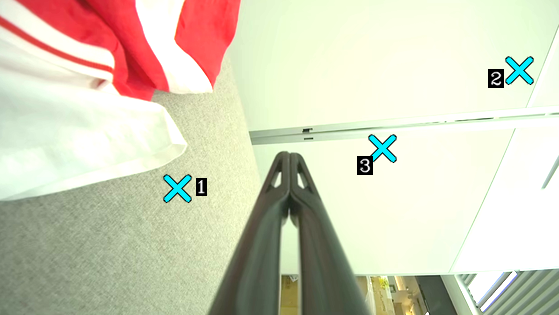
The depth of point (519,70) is 503 millimeters.
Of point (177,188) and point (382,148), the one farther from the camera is point (382,148).
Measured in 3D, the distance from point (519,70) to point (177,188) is 793 millimeters.
